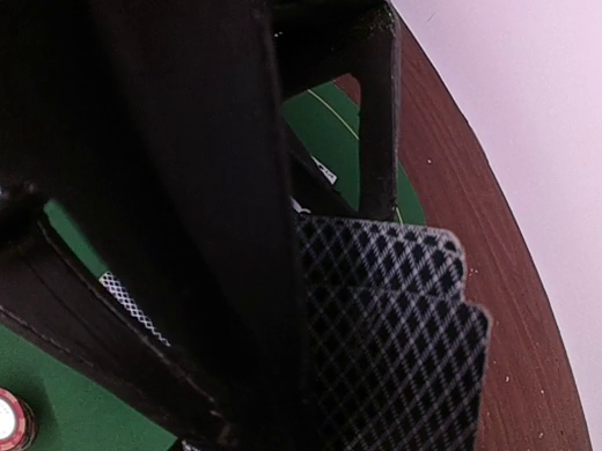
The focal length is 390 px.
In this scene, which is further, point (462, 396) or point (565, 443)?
point (565, 443)

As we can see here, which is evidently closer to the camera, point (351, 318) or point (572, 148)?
point (351, 318)

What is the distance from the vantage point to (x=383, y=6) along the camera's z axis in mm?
96

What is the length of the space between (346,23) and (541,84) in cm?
46.8

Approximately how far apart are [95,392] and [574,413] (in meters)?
0.607

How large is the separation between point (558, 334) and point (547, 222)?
167mm

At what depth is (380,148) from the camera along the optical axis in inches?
4.52

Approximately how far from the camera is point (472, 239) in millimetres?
444

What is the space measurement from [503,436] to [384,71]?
436 mm

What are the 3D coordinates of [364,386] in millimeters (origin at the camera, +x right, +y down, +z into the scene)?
(10, 27, 61)

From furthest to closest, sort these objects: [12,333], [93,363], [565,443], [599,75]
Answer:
[565,443]
[599,75]
[12,333]
[93,363]

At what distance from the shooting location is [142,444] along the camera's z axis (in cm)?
22.2

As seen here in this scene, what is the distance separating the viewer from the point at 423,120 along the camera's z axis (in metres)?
0.484

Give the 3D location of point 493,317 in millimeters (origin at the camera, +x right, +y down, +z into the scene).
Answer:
(227, 109, 417)

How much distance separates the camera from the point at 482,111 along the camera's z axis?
0.521m

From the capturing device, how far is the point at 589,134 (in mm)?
396

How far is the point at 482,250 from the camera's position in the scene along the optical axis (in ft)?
1.463

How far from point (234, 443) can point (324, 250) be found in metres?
0.037

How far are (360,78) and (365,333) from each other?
77 millimetres

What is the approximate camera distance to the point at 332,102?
41.2cm

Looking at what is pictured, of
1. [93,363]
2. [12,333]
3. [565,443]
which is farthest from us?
[565,443]

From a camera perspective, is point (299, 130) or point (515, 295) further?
point (515, 295)

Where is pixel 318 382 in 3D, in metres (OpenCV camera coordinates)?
(0.003, 0.026, 0.063)
